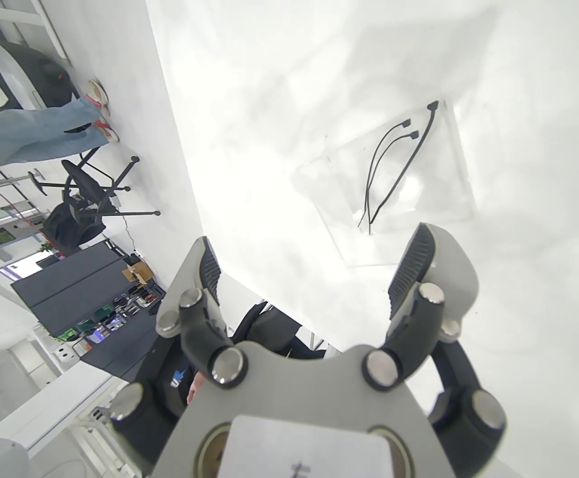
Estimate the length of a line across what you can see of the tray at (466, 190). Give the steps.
True size ≈ 12.5 cm
Opposite edges: (324, 224), (464, 157)
Size in pixels = √((464 − 324)² + (224 − 157)²) = 155 px
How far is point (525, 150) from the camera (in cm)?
11.4
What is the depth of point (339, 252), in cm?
22.5
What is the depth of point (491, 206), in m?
0.134
